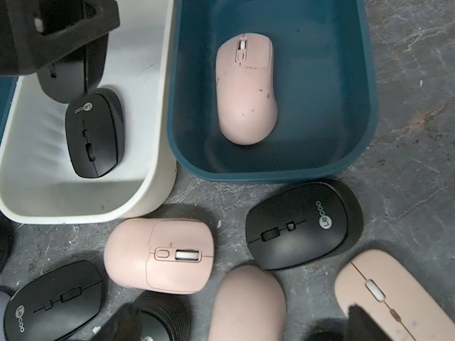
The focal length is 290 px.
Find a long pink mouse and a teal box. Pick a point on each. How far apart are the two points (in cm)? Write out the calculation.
Long pink mouse: pixel (242, 324), depth ≈ 21.8 cm
Teal box: pixel (361, 25), depth ≈ 23.2 cm
Difference across the image ≈ 23.3 cm
Depth difference = 23.2 - 21.8 = 1.4 cm
Straight-line distance = sqrt(difference across the image^2 + depth difference^2) = sqrt(23.3^2 + 1.4^2) = 23.3 cm
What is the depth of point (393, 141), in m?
0.266
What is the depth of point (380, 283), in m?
0.217
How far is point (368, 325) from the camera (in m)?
0.081
